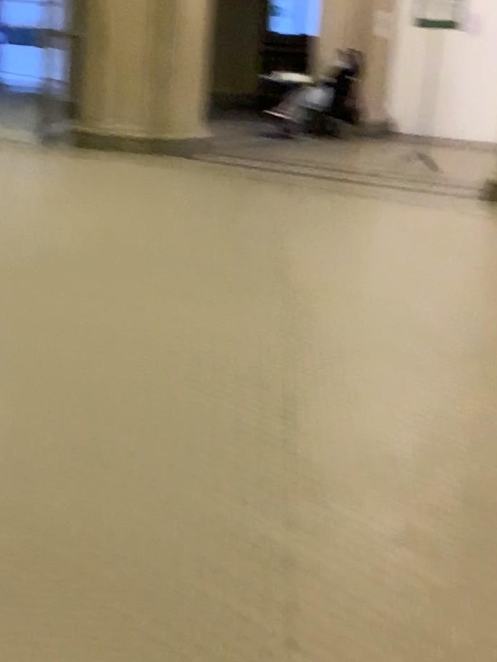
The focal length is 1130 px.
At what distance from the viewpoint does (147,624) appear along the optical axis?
8.51ft

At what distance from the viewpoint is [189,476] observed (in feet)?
11.4

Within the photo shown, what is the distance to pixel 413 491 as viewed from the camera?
3454 mm

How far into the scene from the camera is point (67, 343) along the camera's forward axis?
4.70 meters

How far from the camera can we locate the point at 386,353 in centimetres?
484

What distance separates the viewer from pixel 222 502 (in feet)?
10.8

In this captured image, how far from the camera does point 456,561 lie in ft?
9.93

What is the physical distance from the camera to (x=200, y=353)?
15.4 ft

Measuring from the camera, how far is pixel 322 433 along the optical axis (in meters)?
3.90
